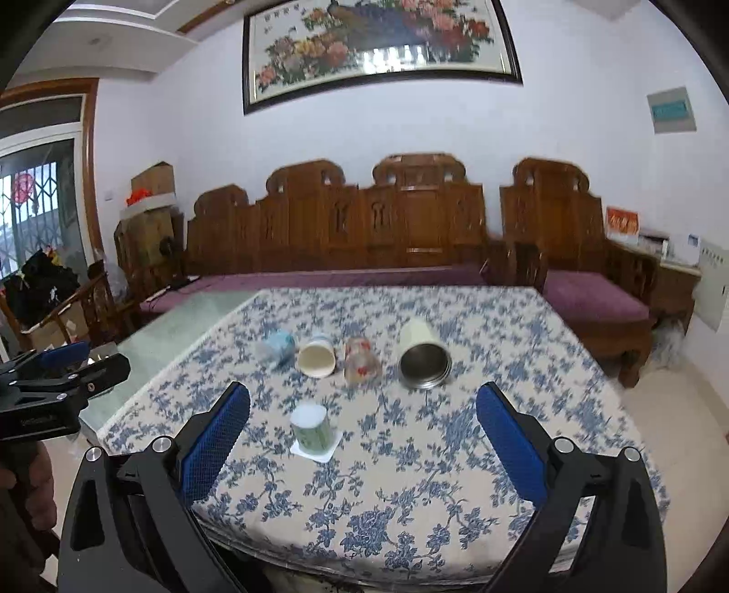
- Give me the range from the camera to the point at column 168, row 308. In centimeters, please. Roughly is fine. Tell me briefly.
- Roughly 130 centimeters.
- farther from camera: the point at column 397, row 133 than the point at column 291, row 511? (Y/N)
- Y
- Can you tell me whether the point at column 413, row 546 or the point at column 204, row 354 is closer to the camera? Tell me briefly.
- That would be the point at column 413, row 546.
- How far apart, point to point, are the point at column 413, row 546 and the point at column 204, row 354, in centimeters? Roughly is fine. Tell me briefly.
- About 62 centimeters apart.
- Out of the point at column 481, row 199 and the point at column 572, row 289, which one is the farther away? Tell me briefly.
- That would be the point at column 481, row 199.
